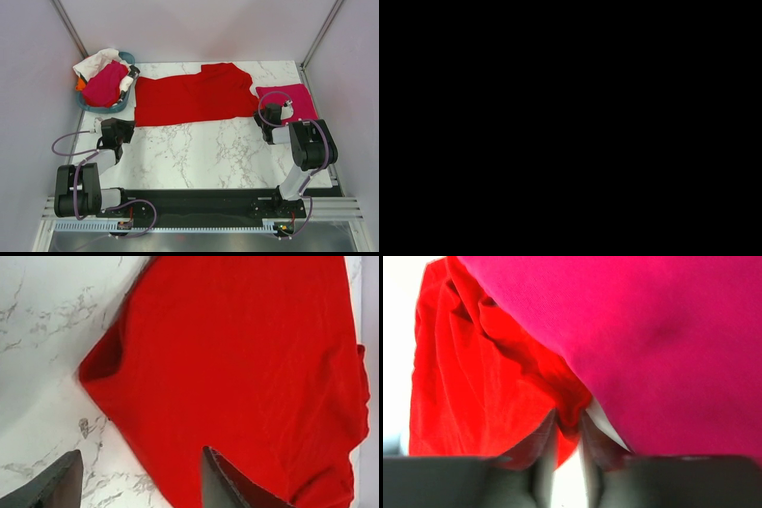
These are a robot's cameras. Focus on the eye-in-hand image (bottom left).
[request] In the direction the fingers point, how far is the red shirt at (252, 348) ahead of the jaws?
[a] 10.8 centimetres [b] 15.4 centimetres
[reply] [b]
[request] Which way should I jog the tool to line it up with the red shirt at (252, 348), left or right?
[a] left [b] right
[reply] [b]
